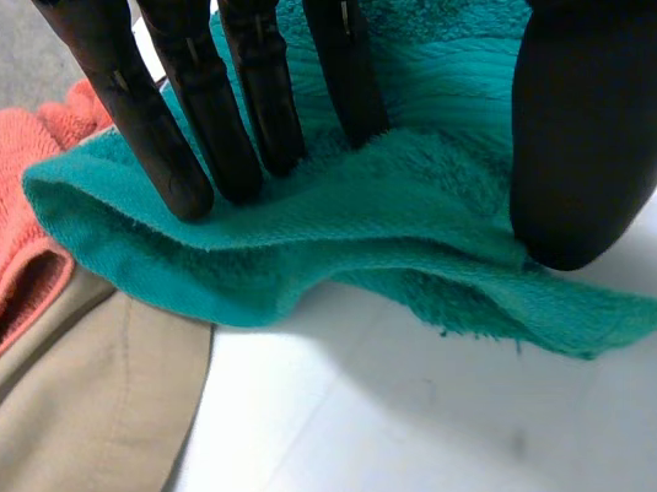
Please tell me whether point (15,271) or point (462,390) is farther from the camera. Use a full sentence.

Out of point (15,271) and point (462,390), the one further from the camera is point (15,271).

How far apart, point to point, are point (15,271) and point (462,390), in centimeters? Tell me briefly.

Going straight from point (15,271) to point (462,390) covers 15.5 centimetres.

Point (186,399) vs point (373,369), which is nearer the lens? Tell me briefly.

Depth-wise, of point (186,399) and point (373,369), the nearer is point (373,369).

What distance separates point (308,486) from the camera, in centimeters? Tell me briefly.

Measured from the camera, point (308,486) is 13.1 centimetres away.

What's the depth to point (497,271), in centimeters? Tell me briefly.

Looking through the camera, point (497,271) is about 10.5 centimetres away.

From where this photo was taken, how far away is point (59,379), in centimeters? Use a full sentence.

From the look of it, point (59,379) is 17.5 centimetres from the camera.

